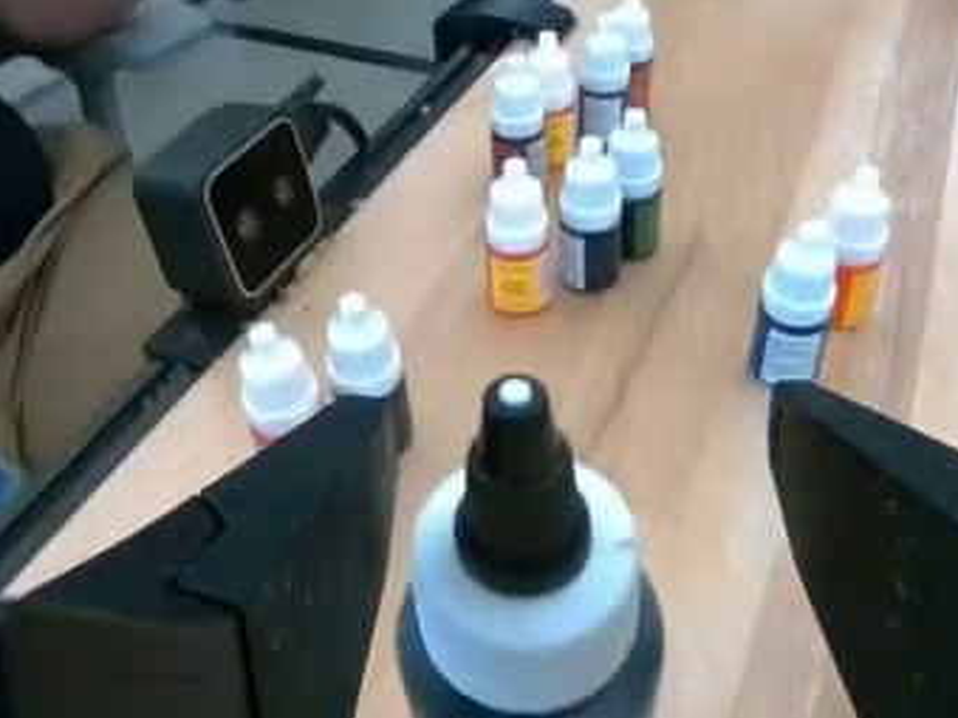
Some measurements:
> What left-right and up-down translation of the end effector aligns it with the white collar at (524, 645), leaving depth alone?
Left 0.8 cm, down 1.7 cm.
